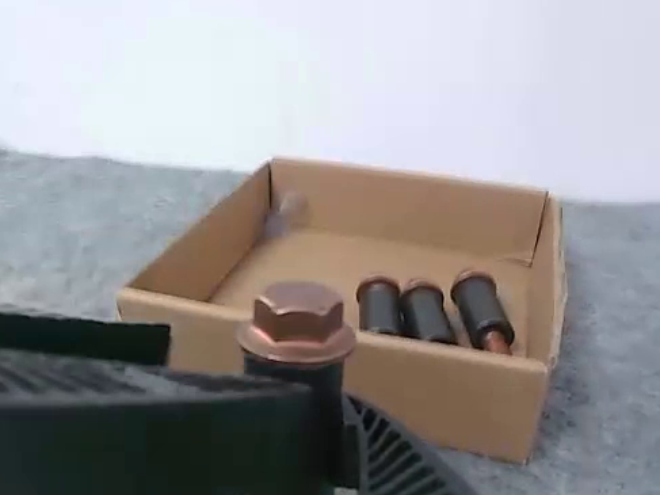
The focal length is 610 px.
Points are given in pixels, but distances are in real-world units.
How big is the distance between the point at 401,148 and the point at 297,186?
0.345 ft

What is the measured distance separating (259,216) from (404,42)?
0.146 metres

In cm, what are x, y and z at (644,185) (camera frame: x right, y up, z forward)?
(19.6, 3.9, 38.4)

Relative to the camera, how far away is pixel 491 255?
332 millimetres

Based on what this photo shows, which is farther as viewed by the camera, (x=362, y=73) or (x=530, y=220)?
(x=362, y=73)

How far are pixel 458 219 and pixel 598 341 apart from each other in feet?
0.319

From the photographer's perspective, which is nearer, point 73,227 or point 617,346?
point 617,346

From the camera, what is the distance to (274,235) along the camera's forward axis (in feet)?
1.143

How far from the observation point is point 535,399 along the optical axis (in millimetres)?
197

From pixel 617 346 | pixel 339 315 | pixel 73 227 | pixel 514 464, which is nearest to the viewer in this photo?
pixel 339 315

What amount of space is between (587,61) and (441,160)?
0.104 meters

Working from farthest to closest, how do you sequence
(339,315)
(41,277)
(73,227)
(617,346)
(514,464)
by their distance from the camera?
(73,227) > (41,277) > (617,346) > (514,464) > (339,315)

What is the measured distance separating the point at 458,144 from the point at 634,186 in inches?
4.41

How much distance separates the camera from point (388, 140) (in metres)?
0.416

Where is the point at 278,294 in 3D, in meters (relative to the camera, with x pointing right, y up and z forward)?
(-0.009, -0.009, 0.111)

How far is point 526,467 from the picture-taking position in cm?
20.3

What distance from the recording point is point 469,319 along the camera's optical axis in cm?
26.6

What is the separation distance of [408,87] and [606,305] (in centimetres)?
18.7

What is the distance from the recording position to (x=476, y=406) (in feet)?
0.669

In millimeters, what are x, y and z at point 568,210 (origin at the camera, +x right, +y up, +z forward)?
(150, 23, 386)

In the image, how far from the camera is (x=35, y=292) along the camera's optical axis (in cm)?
30.7

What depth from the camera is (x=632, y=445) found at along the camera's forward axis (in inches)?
8.29

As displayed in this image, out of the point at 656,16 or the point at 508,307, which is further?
the point at 656,16
